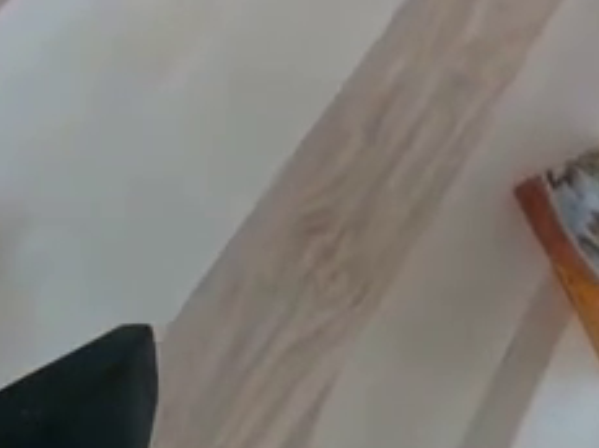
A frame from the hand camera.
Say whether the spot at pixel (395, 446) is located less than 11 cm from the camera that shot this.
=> no
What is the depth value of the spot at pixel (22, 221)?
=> 21.6 cm
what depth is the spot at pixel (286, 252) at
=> 24.1 cm
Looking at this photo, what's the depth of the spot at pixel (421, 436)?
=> 24.4 cm
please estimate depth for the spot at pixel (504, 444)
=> 25.4 cm
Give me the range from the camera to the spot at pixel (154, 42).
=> 24.0 cm
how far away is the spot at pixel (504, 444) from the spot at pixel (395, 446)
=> 3.7 cm
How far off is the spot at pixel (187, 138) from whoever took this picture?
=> 23.7 cm
